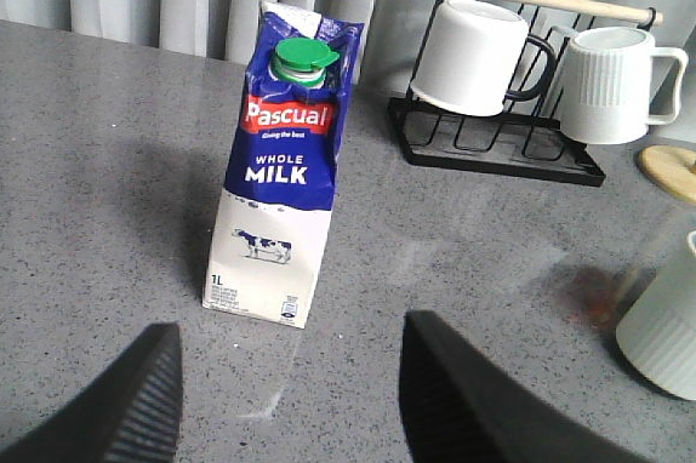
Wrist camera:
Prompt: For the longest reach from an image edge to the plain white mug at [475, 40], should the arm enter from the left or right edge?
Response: left

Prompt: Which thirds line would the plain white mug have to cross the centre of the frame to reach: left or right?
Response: left

